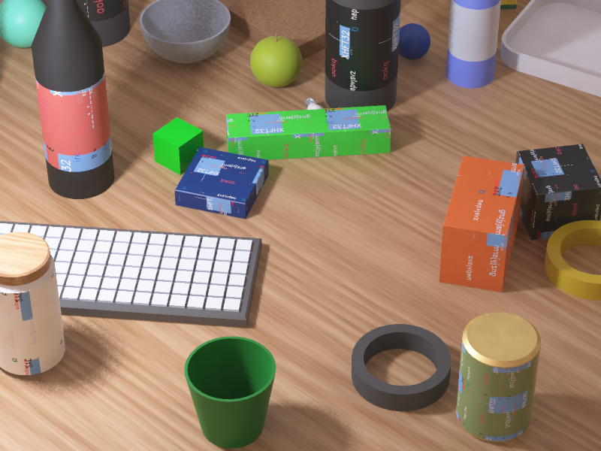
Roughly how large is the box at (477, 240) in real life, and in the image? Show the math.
True span ≈ 14.4 cm
Endpoints: (470, 287), (491, 160)
Span in the image = √((491 − 470)² + (287 − 160)²) = 129 px
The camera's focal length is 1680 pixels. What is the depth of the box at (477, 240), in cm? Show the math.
Distance = focal length × true span ÷ span in the image = 1680 × 14.4 ÷ 129 = 187.5 cm
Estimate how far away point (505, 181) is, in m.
1.807
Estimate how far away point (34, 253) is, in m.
1.632
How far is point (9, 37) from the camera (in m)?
2.109
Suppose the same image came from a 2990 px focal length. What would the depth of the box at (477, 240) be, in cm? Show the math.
Distance = focal length × true span ÷ span in the image = 2990 × 14.4 ÷ 129 = 333.8 cm
